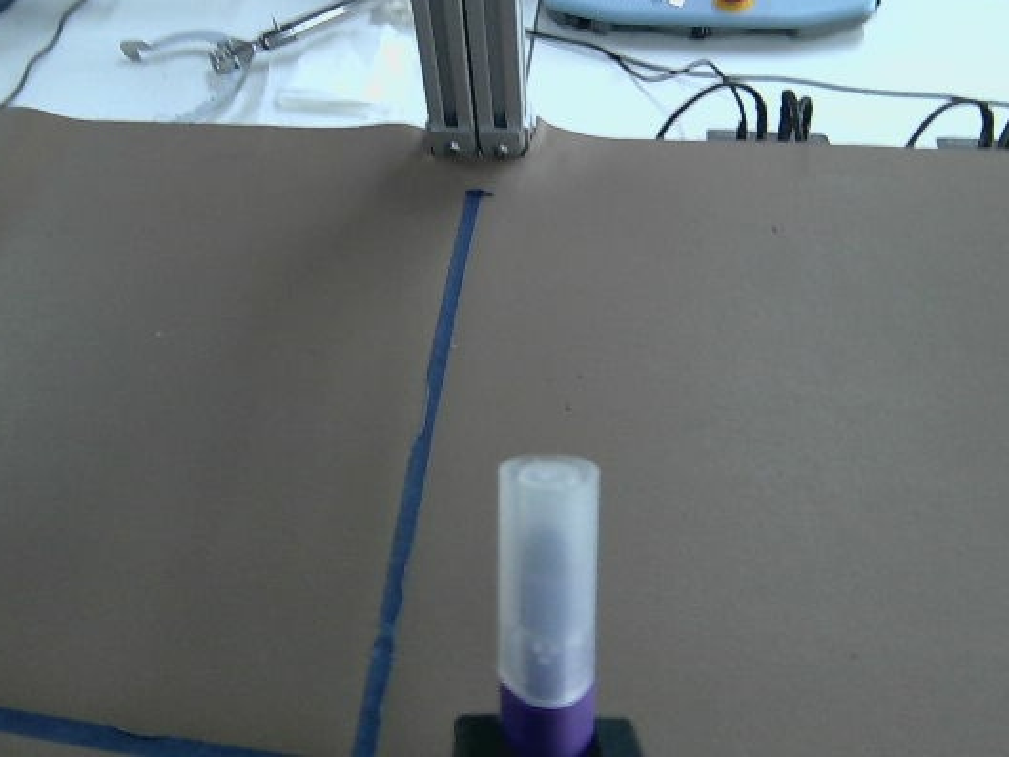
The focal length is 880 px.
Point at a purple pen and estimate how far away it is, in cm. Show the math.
Position in the image: (548, 491)
Opposite edges: (499, 605), (596, 607)
Apparent span = sqrt((596 - 499)**2 + (607 - 605)**2) = 97 px
Real span ~ 1.5 cm
Distance = focal length * real span / apparent span = 880 * 1.5 / 97 = 13.6 cm
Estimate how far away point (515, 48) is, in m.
0.52
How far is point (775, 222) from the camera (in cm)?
53.0
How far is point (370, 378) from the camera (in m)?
0.49
